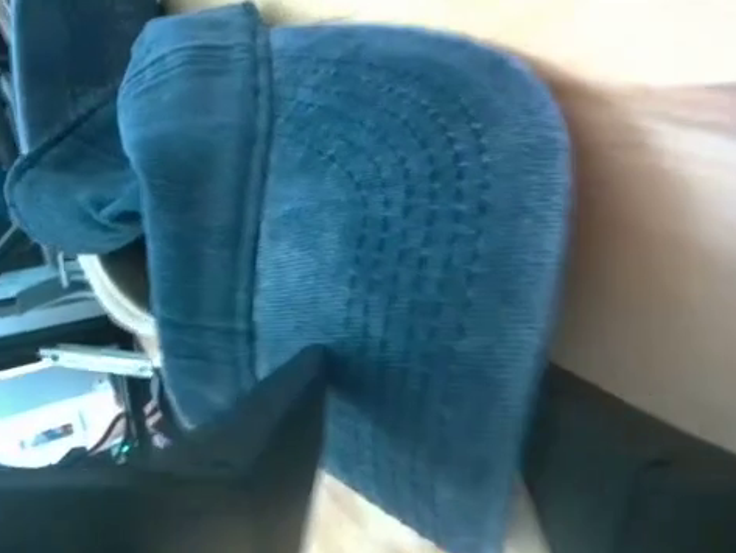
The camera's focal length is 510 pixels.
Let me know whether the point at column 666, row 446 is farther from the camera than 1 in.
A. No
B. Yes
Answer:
B. Yes
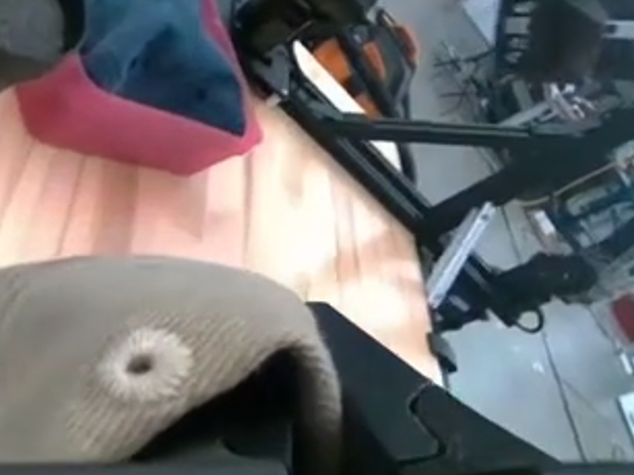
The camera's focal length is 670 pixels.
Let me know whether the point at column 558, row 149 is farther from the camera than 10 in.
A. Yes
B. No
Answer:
A. Yes
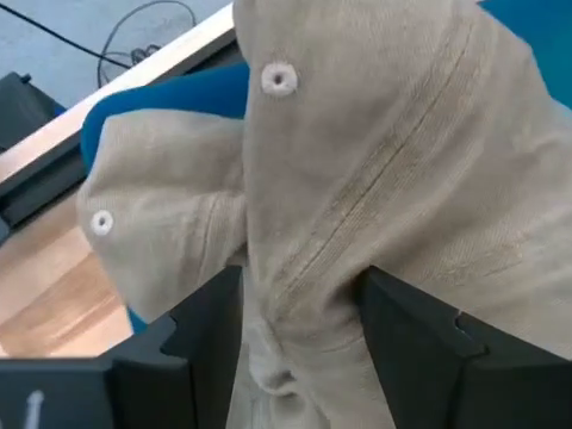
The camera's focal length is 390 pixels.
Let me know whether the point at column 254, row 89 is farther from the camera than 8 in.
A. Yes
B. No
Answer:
B. No
